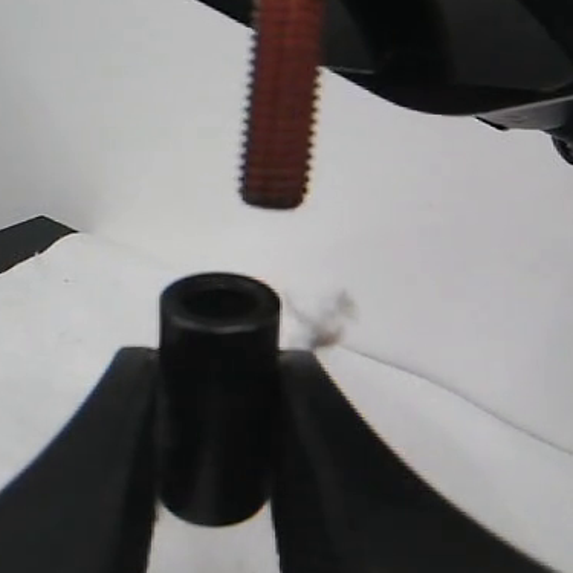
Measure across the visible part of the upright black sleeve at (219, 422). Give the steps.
Real size ≈ 3.6 cm
Edges: (219, 272), (219, 526)
Apparent size = 526 - 272 = 254 px
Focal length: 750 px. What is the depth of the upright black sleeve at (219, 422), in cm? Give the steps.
Depth = focal length × real size / apparent size = 750 × 3.6 / 254 = 10.6 cm
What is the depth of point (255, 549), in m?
0.512
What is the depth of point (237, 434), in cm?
10.5
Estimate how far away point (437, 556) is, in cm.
6.5
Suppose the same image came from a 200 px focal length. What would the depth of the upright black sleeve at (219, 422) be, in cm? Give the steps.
Depth = focal length × real size / apparent size = 200 × 3.6 / 254 = 2.8 cm
